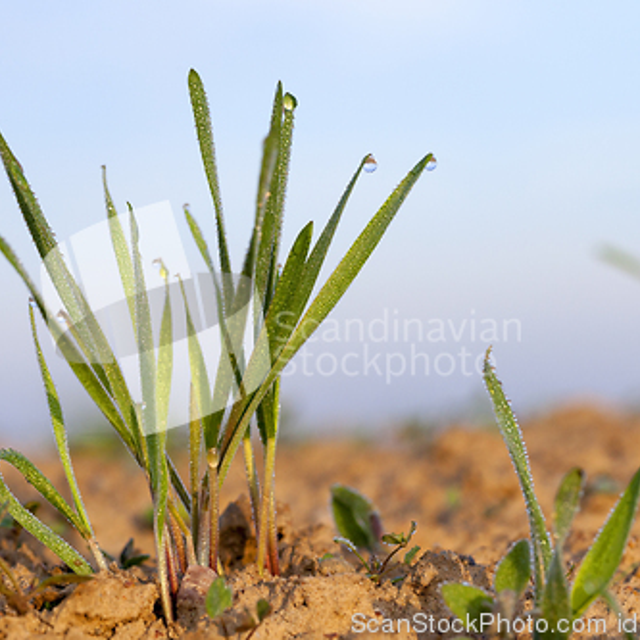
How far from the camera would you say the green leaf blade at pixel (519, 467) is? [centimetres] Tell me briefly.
Its depth is about 20.2cm.
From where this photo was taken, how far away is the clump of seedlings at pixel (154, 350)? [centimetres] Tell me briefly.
I'd estimate 21.5cm.
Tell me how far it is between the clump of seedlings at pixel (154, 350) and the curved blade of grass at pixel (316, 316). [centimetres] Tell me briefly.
Just about 3.5cm.
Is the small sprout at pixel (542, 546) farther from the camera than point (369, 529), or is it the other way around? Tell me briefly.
Point (369, 529) is more distant.
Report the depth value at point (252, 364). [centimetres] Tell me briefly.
It's roughly 21.5cm from the lens.
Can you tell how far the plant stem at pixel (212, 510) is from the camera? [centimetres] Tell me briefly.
Looks like 22.1cm.
